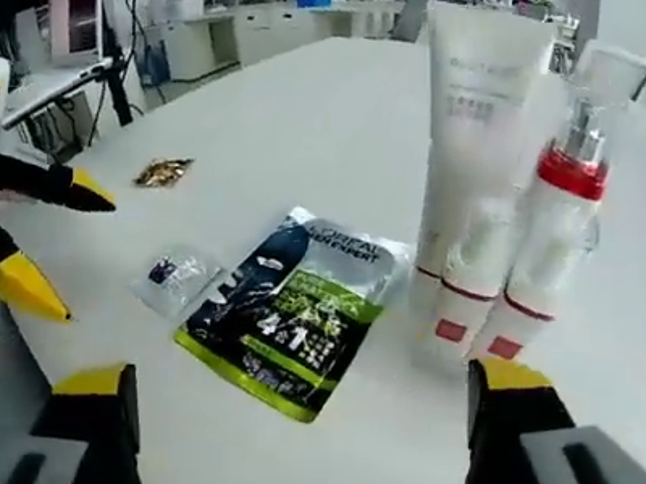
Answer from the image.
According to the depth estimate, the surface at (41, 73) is 55.4 centimetres from the camera.
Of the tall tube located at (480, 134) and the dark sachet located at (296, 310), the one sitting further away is the dark sachet.
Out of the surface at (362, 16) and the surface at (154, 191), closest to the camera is the surface at (154, 191).
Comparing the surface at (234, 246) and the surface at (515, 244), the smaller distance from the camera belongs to the surface at (515, 244).
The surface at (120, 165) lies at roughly 41.9 centimetres from the camera.
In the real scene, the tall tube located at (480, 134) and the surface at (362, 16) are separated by 307.4 centimetres, point to point.
